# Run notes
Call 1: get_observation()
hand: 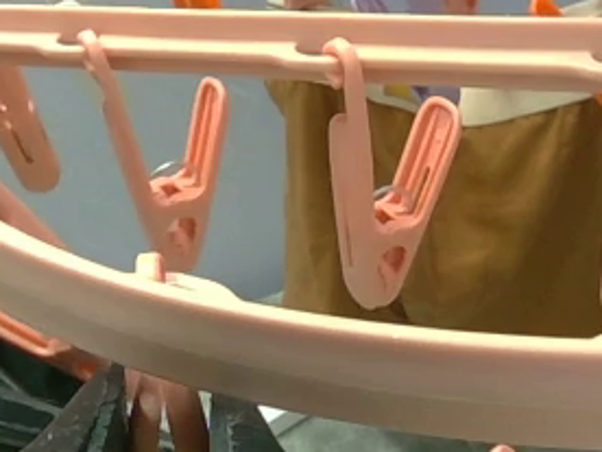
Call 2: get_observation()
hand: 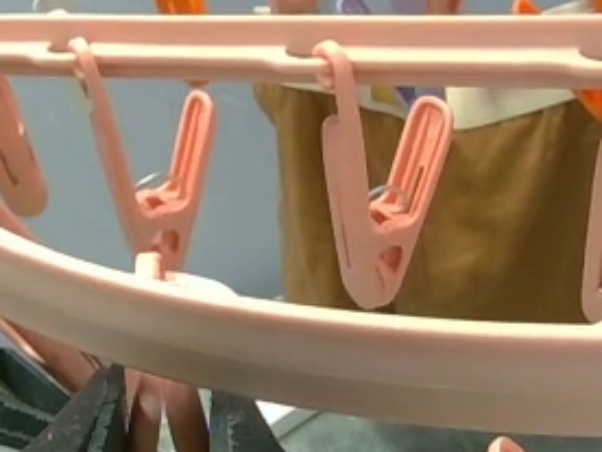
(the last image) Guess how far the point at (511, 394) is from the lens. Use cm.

10.5

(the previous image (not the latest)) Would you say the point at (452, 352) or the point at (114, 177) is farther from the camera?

point at (114, 177)

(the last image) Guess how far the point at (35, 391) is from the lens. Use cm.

19.4

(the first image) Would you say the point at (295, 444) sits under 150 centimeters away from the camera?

yes

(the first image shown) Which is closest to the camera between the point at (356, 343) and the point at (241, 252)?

point at (356, 343)

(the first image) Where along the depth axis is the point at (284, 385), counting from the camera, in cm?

11.7

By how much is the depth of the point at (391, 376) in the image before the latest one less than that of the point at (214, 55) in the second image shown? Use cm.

2.1

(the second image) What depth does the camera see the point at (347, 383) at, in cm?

10.8

